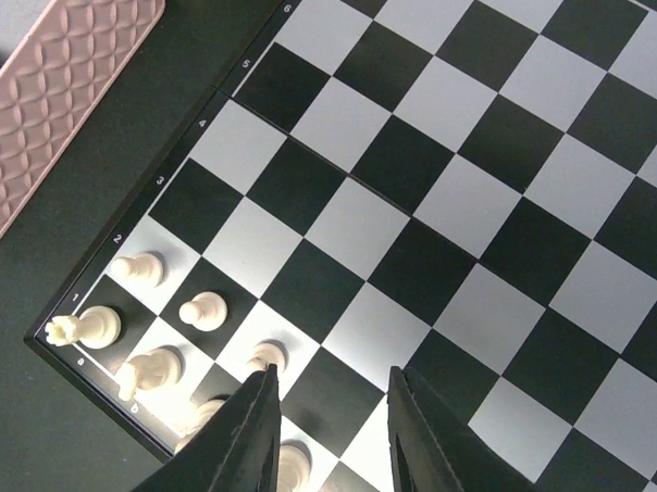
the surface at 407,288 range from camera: 17cm
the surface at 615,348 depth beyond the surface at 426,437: 10cm
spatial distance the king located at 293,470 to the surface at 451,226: 11cm
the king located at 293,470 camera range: 16cm
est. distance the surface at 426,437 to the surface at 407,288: 11cm
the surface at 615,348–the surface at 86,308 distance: 21cm
